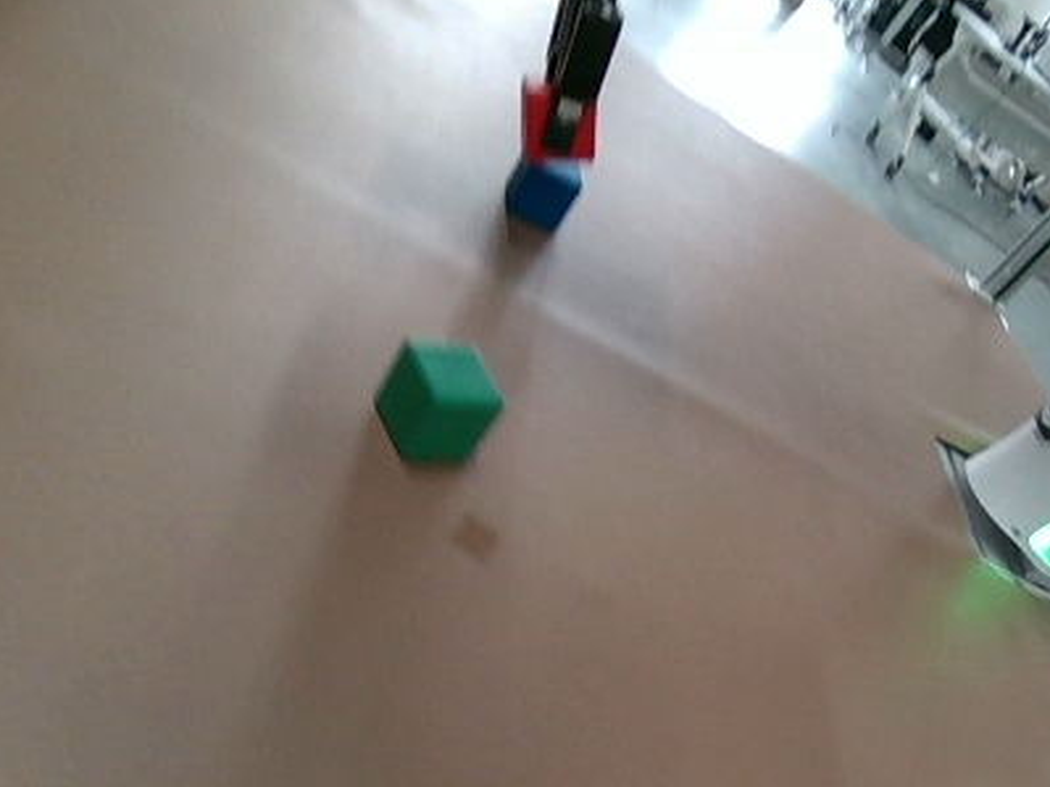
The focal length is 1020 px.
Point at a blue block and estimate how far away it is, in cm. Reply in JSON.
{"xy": [543, 188], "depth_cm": 86.1}
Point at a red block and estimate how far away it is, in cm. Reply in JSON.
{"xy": [538, 96], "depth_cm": 80.3}
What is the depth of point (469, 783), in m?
0.478
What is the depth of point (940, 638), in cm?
81.7
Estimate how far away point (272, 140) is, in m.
0.763
